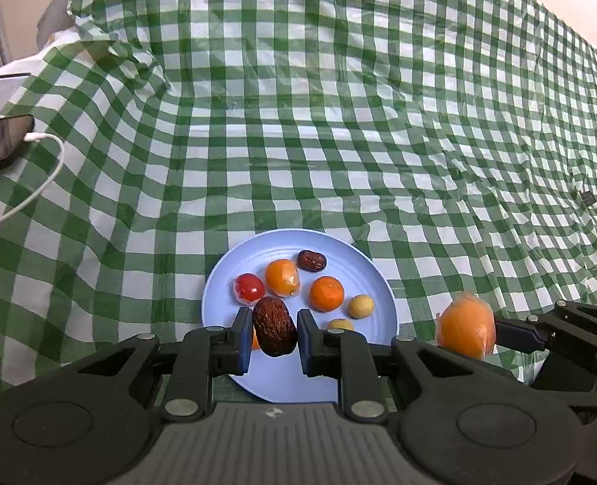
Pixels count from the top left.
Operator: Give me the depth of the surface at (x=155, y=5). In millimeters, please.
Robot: 404 mm
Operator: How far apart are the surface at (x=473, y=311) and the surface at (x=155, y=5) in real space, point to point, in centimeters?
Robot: 63.3 cm
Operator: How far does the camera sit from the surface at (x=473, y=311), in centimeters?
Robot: 15.7 cm
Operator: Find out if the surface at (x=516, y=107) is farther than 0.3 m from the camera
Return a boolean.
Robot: True
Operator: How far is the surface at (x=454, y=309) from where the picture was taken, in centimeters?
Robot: 16.3 cm
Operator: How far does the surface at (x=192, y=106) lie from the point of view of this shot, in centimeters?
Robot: 52.0 cm
